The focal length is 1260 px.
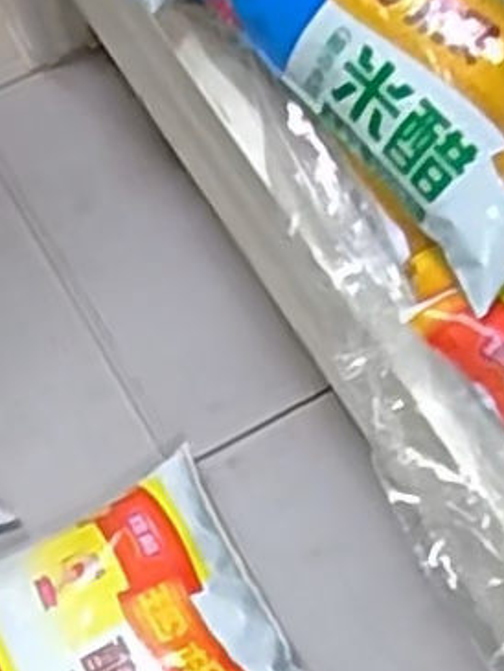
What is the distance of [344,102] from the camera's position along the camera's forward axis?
1.031 ft

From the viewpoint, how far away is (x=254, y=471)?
1.659 ft

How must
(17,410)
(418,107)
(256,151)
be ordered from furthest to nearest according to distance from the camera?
(17,410)
(256,151)
(418,107)

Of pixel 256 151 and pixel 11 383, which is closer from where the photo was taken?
pixel 256 151

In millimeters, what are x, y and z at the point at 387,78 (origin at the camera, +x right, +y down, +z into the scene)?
(33, -62, 304)

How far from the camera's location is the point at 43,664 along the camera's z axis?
446 mm

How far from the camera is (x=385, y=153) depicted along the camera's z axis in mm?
309

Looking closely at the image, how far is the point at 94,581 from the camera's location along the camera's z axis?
1.499 feet

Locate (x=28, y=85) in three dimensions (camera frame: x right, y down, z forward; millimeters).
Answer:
(-101, -113, 575)

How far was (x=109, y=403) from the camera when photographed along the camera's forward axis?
1.715 ft

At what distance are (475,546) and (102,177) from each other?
298 millimetres

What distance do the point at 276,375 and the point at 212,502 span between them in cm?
6.0

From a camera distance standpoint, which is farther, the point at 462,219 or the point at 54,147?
the point at 54,147

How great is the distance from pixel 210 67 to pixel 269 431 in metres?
0.19

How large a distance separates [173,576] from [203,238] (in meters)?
0.16

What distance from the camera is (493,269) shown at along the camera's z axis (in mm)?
303

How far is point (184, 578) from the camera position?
45.6 centimetres

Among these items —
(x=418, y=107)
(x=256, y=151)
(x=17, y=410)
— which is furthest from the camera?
(x=17, y=410)

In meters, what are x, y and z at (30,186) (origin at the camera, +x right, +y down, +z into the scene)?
(-0.096, -0.065, 0.552)

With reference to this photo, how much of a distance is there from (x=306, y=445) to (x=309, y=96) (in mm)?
214

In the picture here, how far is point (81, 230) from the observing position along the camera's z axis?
0.55 metres

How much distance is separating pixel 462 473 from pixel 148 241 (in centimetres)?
26.1
